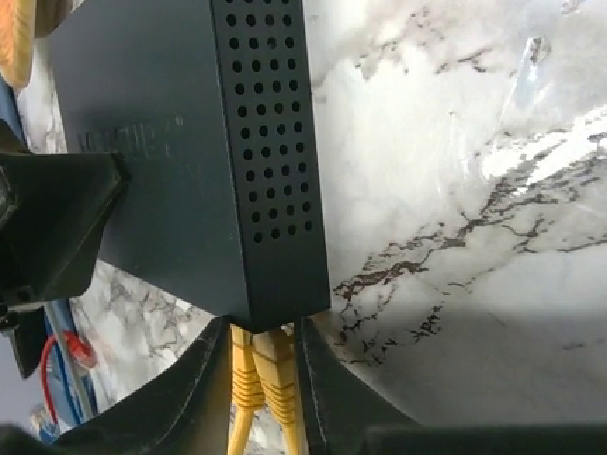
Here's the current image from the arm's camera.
<question>Which would the camera see as farther away: the spot at pixel x=100, y=316 or the spot at pixel x=561, y=17?</question>
<answer>The spot at pixel x=100, y=316</answer>
<question>From the camera's point of view, is the spot at pixel x=512, y=212 or the spot at pixel x=273, y=179 farther away?</question>
<answer>The spot at pixel x=273, y=179</answer>
<question>How much depth separates the spot at pixel x=69, y=437 from the spot at pixel x=76, y=68 (mm)?</question>
<answer>145 mm</answer>
<question>Depth of the spot at pixel x=104, y=308 from the viewer (mm)?</question>
<answer>362 mm</answer>
<question>How far off is the spot at pixel x=104, y=308 from the spot at pixel x=69, y=437 (mm)?</question>
<answer>309 mm</answer>
